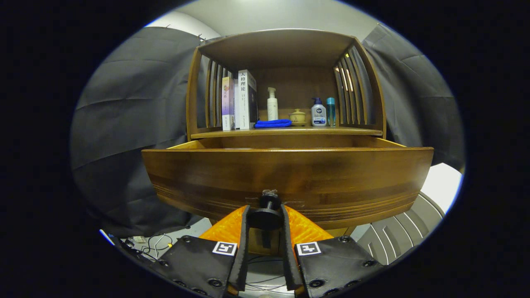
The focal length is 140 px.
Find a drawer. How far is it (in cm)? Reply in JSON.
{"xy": [286, 174], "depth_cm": 14.7}
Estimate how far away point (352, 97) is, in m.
0.402
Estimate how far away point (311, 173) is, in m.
0.144
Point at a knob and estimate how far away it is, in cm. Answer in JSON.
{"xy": [267, 213], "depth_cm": 11.7}
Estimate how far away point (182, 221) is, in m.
0.823
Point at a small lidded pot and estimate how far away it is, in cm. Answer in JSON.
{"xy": [297, 117], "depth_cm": 52.6}
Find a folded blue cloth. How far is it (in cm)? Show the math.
Position in the image: (273, 123)
Endpoints: (255, 125), (291, 122)
Size in the image = sqrt((291 - 255)^2 + (125 - 122)^2) = 36 px
Actual size: about 13.6 cm
Distance = focal length * actual size / size in the image = 140 * 13.6 / 36 = 52.9 cm
